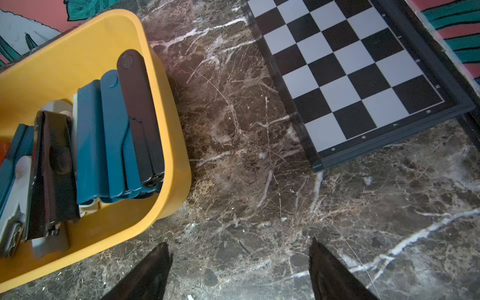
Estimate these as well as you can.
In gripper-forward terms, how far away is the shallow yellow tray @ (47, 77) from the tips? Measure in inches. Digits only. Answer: 7.6
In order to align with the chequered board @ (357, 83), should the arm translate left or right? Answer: right
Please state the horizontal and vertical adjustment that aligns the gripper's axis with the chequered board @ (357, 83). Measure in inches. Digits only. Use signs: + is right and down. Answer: 4.5, -2.8
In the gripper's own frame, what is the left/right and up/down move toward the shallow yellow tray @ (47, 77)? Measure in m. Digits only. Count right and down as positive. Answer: -0.271, -0.072
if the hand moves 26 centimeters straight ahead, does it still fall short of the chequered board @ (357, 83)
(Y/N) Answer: N
